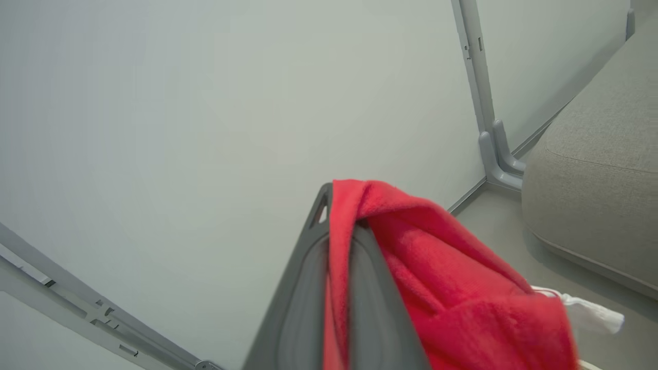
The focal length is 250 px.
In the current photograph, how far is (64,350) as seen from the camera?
0.28 meters

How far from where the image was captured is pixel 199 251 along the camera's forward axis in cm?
50.6

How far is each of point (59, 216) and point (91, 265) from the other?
10.6 cm

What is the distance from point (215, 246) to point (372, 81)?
0.50m

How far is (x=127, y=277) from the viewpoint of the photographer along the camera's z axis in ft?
1.49

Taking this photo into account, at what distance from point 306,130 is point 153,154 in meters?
0.28

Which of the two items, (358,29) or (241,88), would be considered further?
(358,29)

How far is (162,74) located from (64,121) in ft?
0.51

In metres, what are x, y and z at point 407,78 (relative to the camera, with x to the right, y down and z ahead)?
(0.188, -0.234, 0.605)

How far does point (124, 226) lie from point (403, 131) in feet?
2.07

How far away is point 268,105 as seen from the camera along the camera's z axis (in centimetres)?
47.8

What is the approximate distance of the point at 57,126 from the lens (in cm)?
34.4

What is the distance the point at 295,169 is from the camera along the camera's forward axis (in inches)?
21.49

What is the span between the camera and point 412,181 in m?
0.71

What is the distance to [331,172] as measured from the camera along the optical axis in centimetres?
58.7

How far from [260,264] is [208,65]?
42.7 centimetres

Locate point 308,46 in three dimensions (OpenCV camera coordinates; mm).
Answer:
(-43, -247, 476)

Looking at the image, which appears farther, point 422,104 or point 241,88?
point 422,104

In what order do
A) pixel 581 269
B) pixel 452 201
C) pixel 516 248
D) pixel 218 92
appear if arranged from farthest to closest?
pixel 452 201
pixel 516 248
pixel 581 269
pixel 218 92

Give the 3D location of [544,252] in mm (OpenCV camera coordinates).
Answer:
(565, 205, 640)

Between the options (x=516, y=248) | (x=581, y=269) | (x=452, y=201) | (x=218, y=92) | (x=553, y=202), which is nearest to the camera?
(x=218, y=92)

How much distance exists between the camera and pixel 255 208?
532mm

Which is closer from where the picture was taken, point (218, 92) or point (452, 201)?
point (218, 92)
